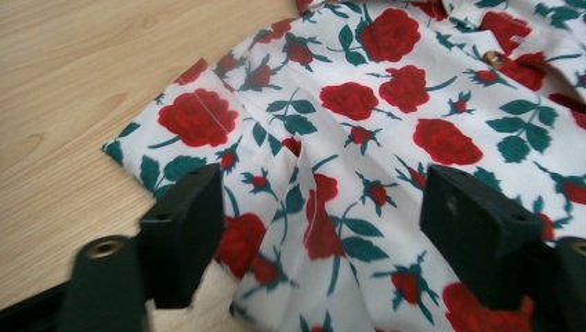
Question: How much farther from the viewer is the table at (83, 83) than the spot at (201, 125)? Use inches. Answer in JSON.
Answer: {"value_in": 1.1}

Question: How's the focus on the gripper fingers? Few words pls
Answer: Blurry, out of focus

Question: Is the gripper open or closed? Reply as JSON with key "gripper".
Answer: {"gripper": "open"}

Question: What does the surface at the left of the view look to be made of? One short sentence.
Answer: It looks like light wood or a wood-grain laminate.

